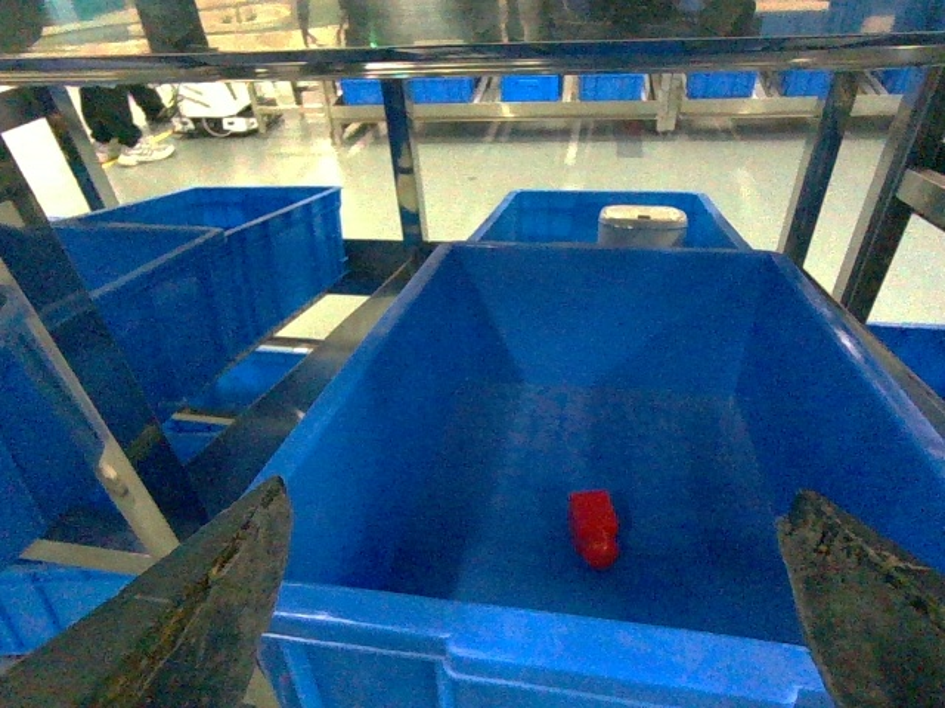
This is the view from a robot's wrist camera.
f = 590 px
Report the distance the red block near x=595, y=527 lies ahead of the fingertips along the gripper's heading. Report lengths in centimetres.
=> 25.3 cm more.
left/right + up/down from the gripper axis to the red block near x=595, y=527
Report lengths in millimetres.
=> Move the gripper 73 mm right and 264 mm down.
